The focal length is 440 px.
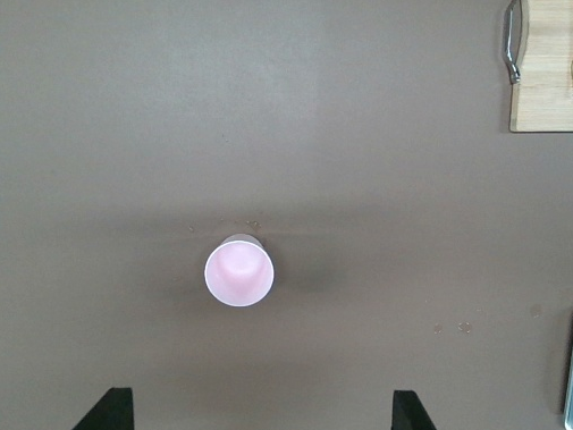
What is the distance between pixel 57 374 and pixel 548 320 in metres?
0.691

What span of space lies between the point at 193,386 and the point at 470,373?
0.399 metres

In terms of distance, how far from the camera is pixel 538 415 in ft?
2.138

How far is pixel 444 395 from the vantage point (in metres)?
0.631

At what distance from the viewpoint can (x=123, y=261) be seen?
21.91 inches

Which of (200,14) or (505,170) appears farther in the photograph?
(505,170)

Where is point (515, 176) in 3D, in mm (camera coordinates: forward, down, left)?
(579, -51, -304)

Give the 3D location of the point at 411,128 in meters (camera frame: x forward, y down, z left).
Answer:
(0.556, -0.108, -0.157)

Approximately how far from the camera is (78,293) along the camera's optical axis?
0.559 meters

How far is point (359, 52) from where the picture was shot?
534 millimetres

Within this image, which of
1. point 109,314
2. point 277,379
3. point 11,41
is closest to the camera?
point 11,41

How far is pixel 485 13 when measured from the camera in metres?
0.538

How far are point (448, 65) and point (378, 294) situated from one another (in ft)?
1.005

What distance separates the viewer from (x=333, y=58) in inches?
20.99

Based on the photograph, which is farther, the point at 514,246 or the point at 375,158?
the point at 514,246

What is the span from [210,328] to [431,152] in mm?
370

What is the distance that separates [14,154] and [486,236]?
605mm

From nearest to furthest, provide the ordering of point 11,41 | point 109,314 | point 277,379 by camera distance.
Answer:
point 11,41 < point 109,314 < point 277,379

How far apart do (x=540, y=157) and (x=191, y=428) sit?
1.985ft

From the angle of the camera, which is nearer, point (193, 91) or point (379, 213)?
point (193, 91)

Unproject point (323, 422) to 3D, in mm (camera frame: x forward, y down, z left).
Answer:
(623, 302, -54)

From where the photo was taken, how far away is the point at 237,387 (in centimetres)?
60.2

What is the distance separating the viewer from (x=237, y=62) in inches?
20.68
